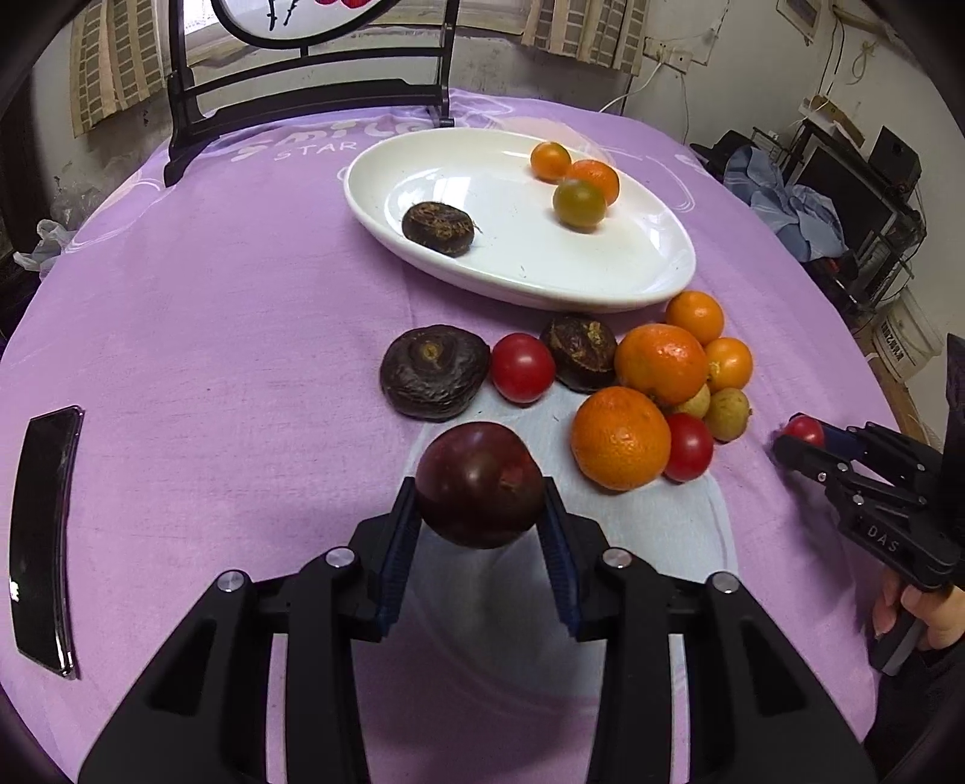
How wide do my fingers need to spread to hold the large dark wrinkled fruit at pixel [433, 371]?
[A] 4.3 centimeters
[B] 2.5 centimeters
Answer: A
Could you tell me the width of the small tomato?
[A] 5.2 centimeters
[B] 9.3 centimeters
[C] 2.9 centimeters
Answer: C
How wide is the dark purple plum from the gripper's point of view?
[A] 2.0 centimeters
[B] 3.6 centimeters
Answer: B
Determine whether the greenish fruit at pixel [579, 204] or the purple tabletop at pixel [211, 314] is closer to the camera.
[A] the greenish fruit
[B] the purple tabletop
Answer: B
